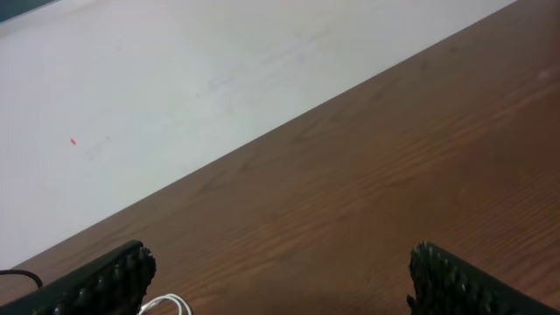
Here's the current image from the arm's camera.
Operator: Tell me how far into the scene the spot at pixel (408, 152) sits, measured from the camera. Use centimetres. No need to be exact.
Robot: The camera is 40 centimetres from the spot at pixel (408, 152).
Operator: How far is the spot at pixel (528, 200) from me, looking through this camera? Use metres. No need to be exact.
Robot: Looks like 0.27 metres.
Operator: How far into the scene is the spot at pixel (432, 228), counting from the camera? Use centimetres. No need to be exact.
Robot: That's 28 centimetres.
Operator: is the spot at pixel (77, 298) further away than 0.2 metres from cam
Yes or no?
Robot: no
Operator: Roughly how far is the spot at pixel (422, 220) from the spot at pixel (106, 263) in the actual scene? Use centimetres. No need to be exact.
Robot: The distance is about 30 centimetres.
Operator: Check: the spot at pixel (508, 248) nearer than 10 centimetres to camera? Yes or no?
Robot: no
